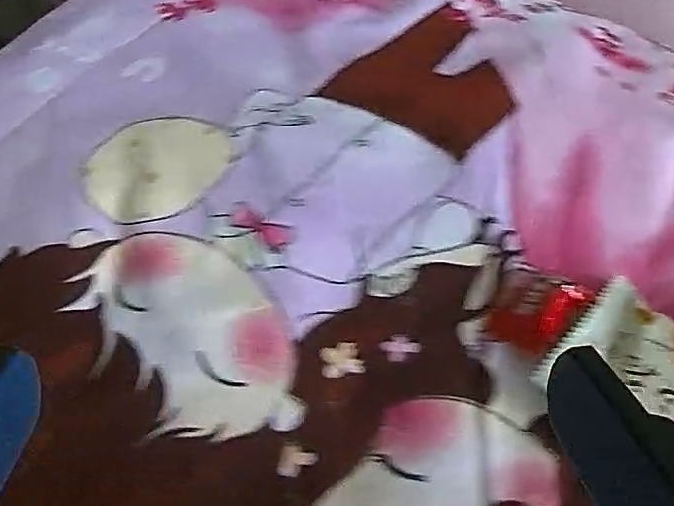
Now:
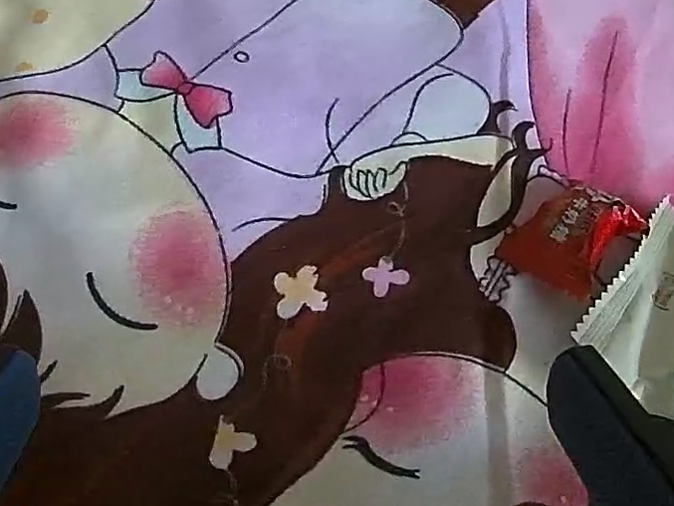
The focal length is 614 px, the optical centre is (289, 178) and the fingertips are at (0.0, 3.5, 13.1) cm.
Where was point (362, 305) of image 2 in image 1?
[386, 367]
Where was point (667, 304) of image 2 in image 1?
[615, 353]
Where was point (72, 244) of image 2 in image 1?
[186, 333]
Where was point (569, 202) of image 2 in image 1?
[533, 287]
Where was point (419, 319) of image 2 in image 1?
[425, 374]
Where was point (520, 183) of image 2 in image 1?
[500, 276]
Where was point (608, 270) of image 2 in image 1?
[562, 334]
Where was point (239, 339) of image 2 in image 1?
[302, 391]
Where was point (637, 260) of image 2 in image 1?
[589, 325]
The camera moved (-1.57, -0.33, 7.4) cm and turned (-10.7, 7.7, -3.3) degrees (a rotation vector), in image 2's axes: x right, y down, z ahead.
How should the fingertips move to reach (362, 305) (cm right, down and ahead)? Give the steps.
Match in image 1: (386, 367)
Lens distortion: small
With the camera's turn undone = (386, 367) rotated by (10.7, -7.7, 3.3) degrees = (293, 248)
Disparity in x = 293 - 362 = -69 px
Pixels from centre = 293 - 289 = 4 px
Depth = (focal length * move right - pixels from centre * move ahead) / disparity = (614 * (-1.57) - 4 * 7.4) / (-69) = (-963.98 - 29.6) / (-69) = -993.58 / (-69) = 14.4 cm
Right of the camera = (x - centre x) * depth / focal length = (362 - 289) * 14.4 / 614 = 1.7 cm
Down from the camera = (y - centre y) * depth / focal length = (305 - 178) * 14.4 / 614 = 3.0 cm
From the fingertips = (right, down, depth) - fingertips = (1.7, 3.0, 14.4) - (0.0, 3.5, 13.1) = (1.7, -0.5, 1.3) cm
Between the fingers? maybe
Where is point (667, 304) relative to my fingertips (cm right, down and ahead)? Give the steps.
Match in image 1: (615, 353)
Lens distortion: significant, but it mostly cancels in the depth
With the camera's turn undone = (615, 353) rotated by (10.7, -7.7, 3.3) degrees = (500, 242)
Disparity in x = 500 - 667 = -167 px
Pixels from centre = 500 - 289 = 211 px
Depth = (focal length * move right - pixels from centre * move ahead) / disparity = (614 * (-1.57) - 211 * 7.4) / (-167) = (-963.98 - 1561.4) / (-167) = -2525.38 / (-167) = 15.1 cm
Right of the camera: about 11.0 cm
Down from the camera: about 3.7 cm
From the fingertips = (right, down, depth) - fingertips = (11.0, 3.7, 15.1) - (0.0, 3.5, 13.1) = (11.0, 0.2, 2.0) cm
Between the fingers? no
